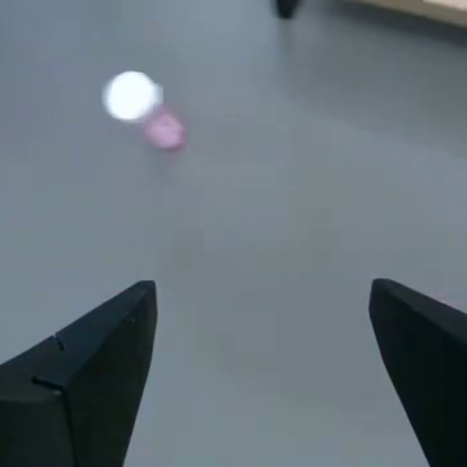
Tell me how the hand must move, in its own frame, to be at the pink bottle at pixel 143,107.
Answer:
left: 6.1 centimetres, then up: 3.9 centimetres, then forward: 13.9 centimetres
